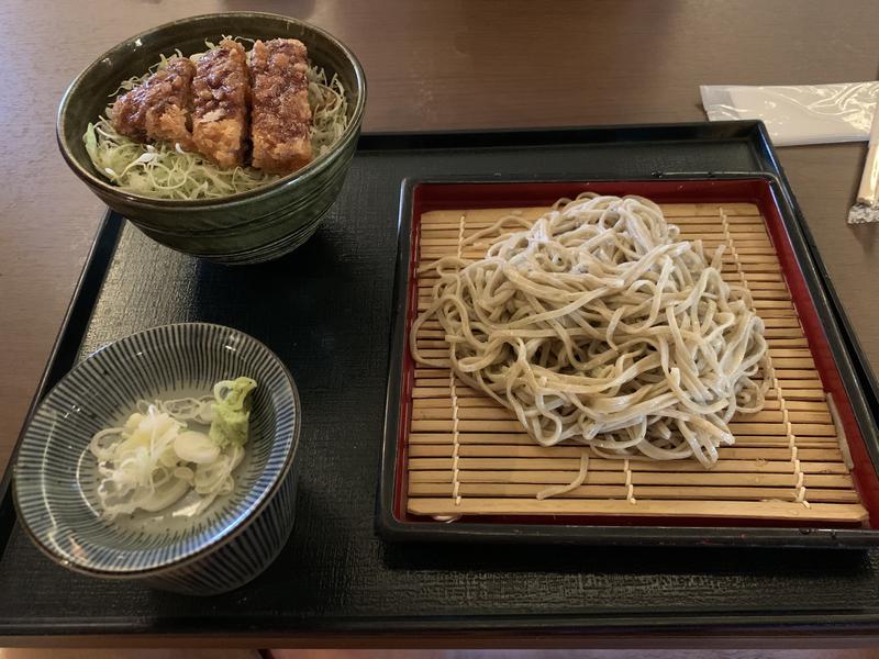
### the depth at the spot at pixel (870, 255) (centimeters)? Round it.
around 46 cm

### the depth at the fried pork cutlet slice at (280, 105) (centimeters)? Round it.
around 41 cm

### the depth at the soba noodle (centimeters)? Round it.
around 41 cm

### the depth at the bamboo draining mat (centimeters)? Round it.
around 37 cm

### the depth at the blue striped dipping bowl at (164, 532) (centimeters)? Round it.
around 33 cm

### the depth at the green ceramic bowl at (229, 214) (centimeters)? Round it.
around 38 cm

